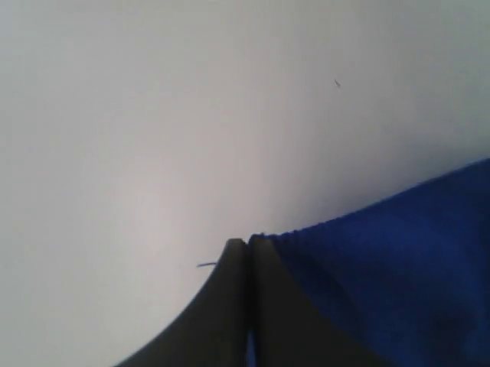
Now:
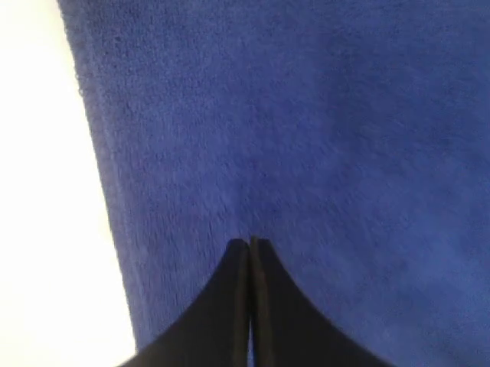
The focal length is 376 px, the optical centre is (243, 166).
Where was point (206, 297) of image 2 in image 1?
on the gripper
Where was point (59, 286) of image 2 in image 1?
[99, 235]
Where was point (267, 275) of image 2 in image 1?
on the gripper
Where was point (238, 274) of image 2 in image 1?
on the gripper
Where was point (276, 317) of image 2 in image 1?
on the gripper
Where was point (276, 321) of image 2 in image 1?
on the gripper
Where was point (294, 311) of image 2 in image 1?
on the gripper
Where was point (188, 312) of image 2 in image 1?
on the gripper
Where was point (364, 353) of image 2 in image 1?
on the gripper
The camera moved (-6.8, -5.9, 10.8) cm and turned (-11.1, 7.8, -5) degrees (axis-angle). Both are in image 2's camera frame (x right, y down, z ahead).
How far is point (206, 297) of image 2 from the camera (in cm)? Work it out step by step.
In image 1: it moves with the camera, so can't triangulate
Depth by eye ≈ 8.2 cm
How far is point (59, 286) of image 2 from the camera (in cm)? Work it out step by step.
In image 1: (99, 235)
Lens distortion: small
Corrected for the turn = (99, 235) rotated by (11.1, -7.8, 5) degrees = (36, 148)
Parallax in y = 148 - 286 = -138 px
Pixels from centre = 148 - 166 = -18 px
Depth = (focal length × move down - pixels from centre × move ahead) / parallax = (376 × (-5.9) - (-18) × 10.8) / (-138) = (-2218.4 - (-194.4)) / (-138) = -2024 / (-138) = 14.7 cm
